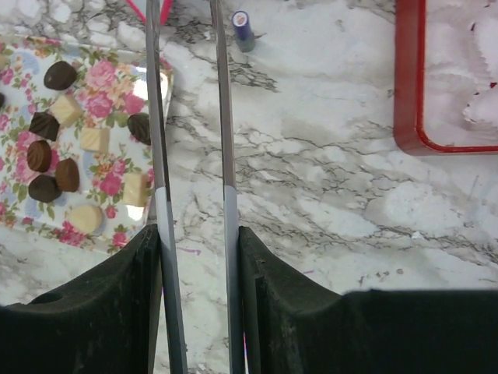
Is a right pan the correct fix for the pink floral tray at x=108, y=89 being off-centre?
no
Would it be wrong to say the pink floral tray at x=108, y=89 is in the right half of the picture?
yes
